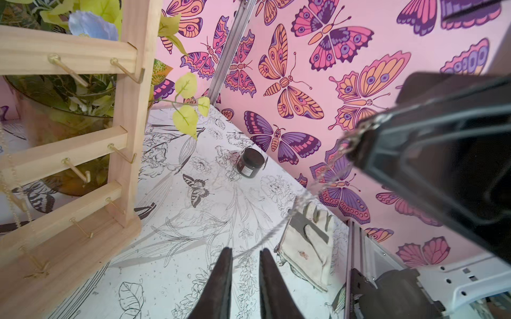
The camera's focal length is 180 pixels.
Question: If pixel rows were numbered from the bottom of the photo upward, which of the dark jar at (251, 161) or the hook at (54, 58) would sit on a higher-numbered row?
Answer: the hook

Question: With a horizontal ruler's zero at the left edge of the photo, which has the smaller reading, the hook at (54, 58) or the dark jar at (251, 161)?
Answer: the hook

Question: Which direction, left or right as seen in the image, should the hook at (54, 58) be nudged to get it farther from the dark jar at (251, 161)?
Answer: left

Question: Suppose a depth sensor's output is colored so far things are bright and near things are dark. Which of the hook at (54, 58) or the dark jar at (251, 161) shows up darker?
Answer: the hook

